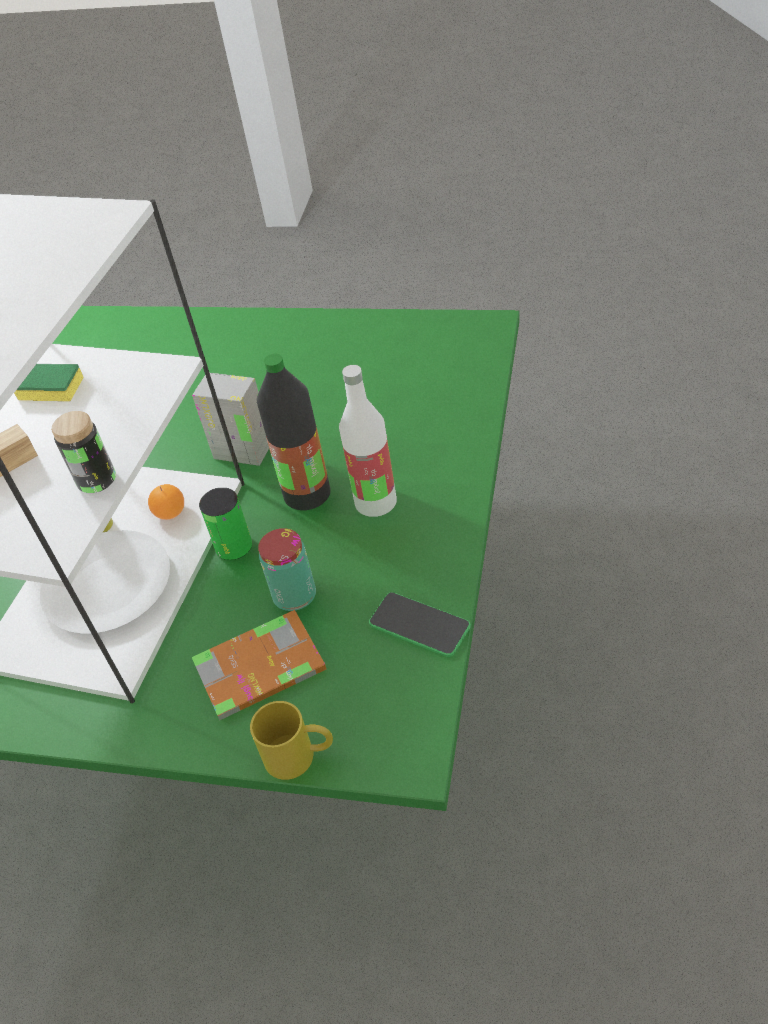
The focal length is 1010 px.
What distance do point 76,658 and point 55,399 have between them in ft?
1.38

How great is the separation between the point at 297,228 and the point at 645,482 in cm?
175.9

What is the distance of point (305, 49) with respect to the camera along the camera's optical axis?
189.67 inches

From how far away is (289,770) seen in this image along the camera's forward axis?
1444mm

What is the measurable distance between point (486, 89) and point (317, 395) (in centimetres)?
281.9

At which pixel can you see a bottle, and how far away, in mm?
(366,449), 1673 mm

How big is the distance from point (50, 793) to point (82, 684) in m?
0.78

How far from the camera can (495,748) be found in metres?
2.19

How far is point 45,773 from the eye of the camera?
228.5cm

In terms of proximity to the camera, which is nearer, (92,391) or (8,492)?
(8,492)

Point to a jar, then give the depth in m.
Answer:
(83, 451), 1.414 m

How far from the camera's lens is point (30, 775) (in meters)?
2.29

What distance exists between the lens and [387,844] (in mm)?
2073

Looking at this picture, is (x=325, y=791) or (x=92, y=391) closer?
(x=325, y=791)

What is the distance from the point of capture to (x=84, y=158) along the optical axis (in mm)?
4323

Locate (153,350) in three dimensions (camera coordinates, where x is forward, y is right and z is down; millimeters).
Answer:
(2208, -503, -353)

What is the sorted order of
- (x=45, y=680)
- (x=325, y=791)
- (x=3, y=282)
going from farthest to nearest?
1. (x=45, y=680)
2. (x=325, y=791)
3. (x=3, y=282)

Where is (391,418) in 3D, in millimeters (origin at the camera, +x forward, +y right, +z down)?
(1964, 15, -182)

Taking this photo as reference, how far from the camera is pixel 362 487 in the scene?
68.56 inches
